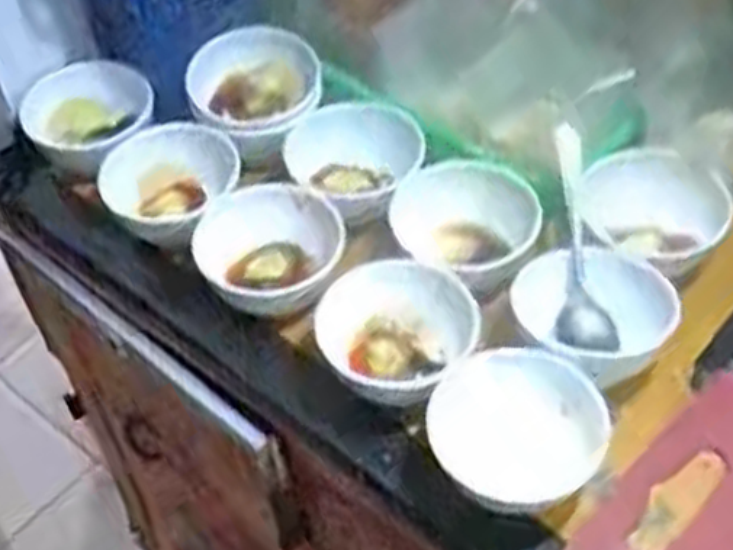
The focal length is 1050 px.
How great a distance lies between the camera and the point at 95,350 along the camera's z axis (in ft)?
2.899

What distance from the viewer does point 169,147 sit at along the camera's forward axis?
725 millimetres

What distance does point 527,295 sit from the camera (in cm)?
64.2

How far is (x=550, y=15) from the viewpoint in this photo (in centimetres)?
76.0

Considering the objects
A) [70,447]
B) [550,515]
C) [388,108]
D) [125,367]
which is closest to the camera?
[550,515]

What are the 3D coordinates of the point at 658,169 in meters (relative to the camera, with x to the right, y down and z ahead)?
(0.193, -0.070, 0.701)

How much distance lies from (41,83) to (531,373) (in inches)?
17.10

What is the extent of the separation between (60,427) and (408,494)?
1060 mm

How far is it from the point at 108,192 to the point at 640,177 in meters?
0.362

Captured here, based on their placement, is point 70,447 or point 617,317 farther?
point 70,447

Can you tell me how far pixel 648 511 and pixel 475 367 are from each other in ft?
0.401

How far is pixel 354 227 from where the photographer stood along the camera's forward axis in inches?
27.99

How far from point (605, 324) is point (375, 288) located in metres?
0.138

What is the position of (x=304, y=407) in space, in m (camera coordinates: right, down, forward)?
(-0.041, 0.087, 0.690)

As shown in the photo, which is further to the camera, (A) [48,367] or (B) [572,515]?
(A) [48,367]

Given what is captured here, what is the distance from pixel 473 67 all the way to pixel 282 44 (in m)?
0.142

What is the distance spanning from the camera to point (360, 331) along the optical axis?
2.117ft

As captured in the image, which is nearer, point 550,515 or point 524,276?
point 550,515

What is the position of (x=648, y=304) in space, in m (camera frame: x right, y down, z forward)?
(0.163, 0.017, 0.611)

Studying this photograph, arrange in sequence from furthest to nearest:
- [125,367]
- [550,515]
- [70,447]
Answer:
[70,447] > [125,367] > [550,515]

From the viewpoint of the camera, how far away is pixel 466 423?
56.6 cm

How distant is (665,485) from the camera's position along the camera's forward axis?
0.586m

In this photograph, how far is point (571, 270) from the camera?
2.096ft
